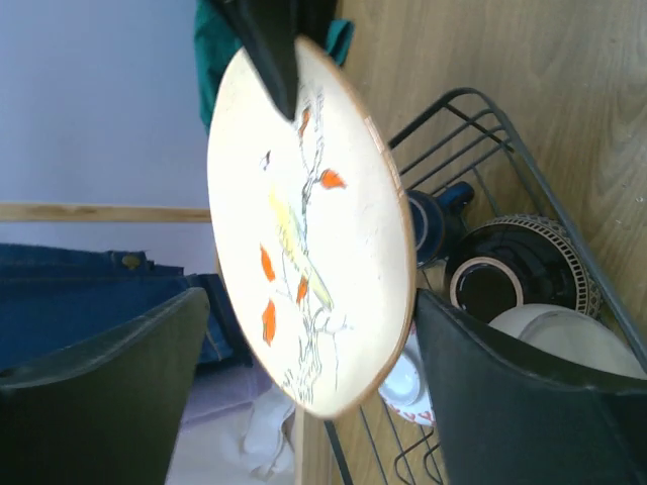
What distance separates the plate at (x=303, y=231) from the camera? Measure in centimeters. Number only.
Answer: 21.8
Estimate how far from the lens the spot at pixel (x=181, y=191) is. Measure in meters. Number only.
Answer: 0.640
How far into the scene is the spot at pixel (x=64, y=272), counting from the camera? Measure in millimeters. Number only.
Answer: 416
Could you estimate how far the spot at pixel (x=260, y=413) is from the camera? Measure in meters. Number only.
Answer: 0.556
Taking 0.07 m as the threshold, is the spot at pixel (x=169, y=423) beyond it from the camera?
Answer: Yes.
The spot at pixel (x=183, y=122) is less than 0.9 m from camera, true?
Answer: Yes.
